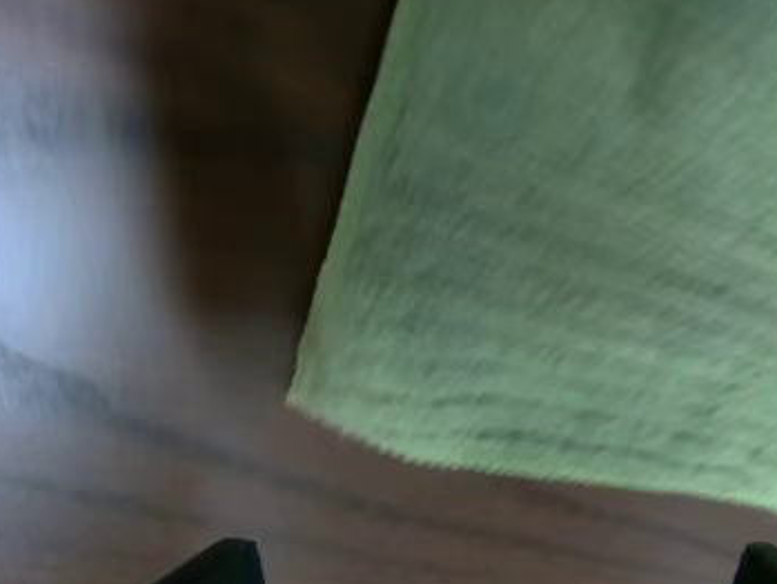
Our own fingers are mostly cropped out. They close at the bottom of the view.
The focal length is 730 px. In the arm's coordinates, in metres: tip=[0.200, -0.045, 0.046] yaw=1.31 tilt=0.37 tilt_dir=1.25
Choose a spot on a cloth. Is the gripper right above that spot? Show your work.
Cloth: pixel (764, 255)
Going straight down, the gripper lands at: (379, 361)
Offset right in the picture ≈ 0.090 m
Offset up in the picture ≈ 0.012 m
Picture right, in the arm's axes = (cos(yaw), sin(yaw)) = (cos(1.31), sin(1.31)) = (0.258, 0.966)
Picture up, in the arm's axes = (-sin(yaw), cos(yaw)) = (-0.966, 0.258)
Move = offset right × picture right + offset up × picture up = 0.090 × (0.258, 0.966) + 0.012 × (-0.966, 0.258) = (0.012, 0.090) m
Target = tip + move = (0.200, -0.045) + (0.012, 0.090) = (0.212, 0.045) m
Distance to move = √(0.012² + 0.090²) = 0.091 m
Lined up (within 0.02 m)? 0.091 ≥ 0.02, so no
